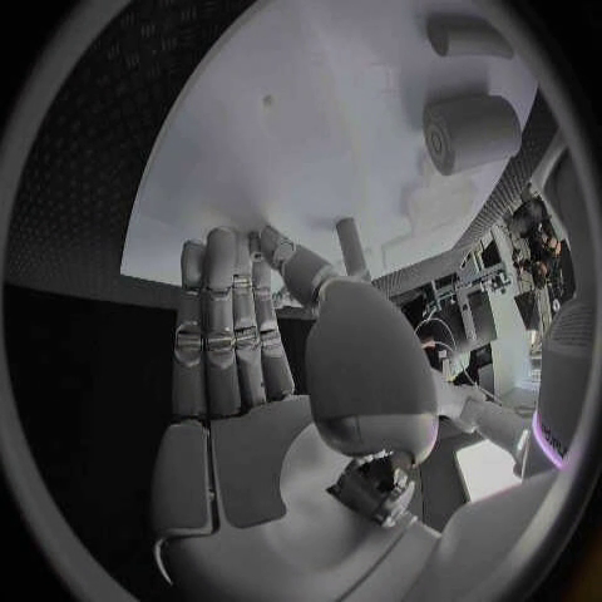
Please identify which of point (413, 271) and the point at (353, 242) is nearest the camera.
The point at (353, 242) is nearer.
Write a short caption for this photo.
Robot hand reaching over a pale tabletop
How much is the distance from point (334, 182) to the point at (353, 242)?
Somewhere around 4cm.
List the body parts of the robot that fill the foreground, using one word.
Hand
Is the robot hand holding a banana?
No, there is no banana in the hand.
